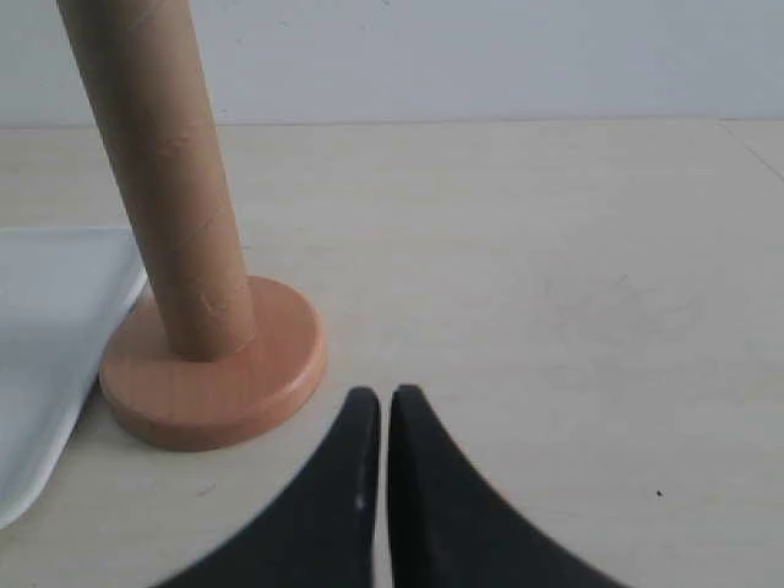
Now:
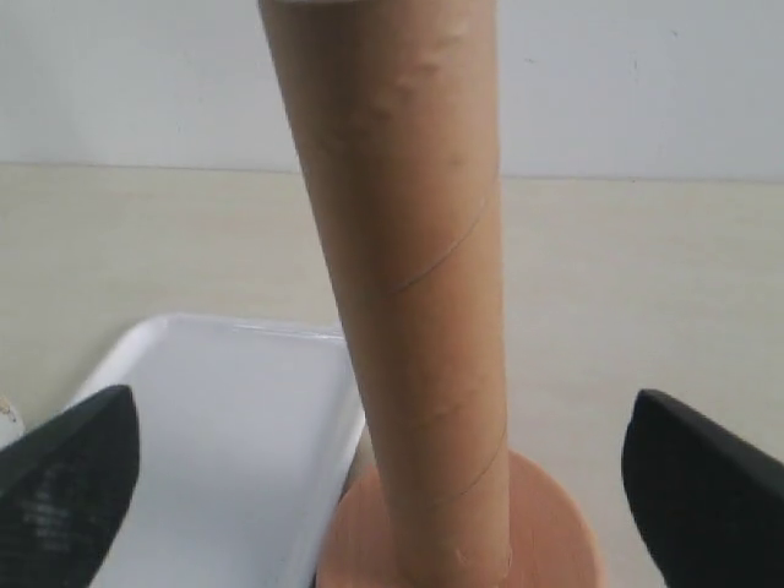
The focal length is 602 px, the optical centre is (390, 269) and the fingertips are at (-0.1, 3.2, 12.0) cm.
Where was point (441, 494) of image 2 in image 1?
[179, 238]
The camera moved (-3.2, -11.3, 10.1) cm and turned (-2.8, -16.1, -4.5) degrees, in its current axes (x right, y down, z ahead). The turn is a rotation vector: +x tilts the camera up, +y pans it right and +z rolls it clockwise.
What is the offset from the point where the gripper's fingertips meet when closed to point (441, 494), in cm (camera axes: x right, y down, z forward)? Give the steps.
In image 1: (179, 238)
Lens distortion: small
Corrected for the turn = (179, 238) rotated by (2.8, 16.1, 4.5) degrees = (360, 202)
Parallax in y = 202 - 494 = -292 px
Pixels from centre = 202 - 269 = -67 px
Depth = (focal length × move down - pixels from centre × move ahead) / parallax = (602 × (-11.3) - (-67) × 10.1) / (-292) = (-6802.6 - (-676.7)) / (-292) = -6125.9 / (-292) = 21.0 cm
Right of the camera = (x - centre x) × depth / focal length = (441 - 390) × 21.0 / 602 = 1.8 cm
Down from the camera = (y - centre y) × depth / focal length = (494 - 269) × 21.0 / 602 = 7.8 cm
From the fingertips = (right, down, depth) - fingertips = (1.8, 7.8, 21.0) - (-0.1, 3.2, 12.0) = (1.9, 4.6, 9.0) cm
Between the fingers? no
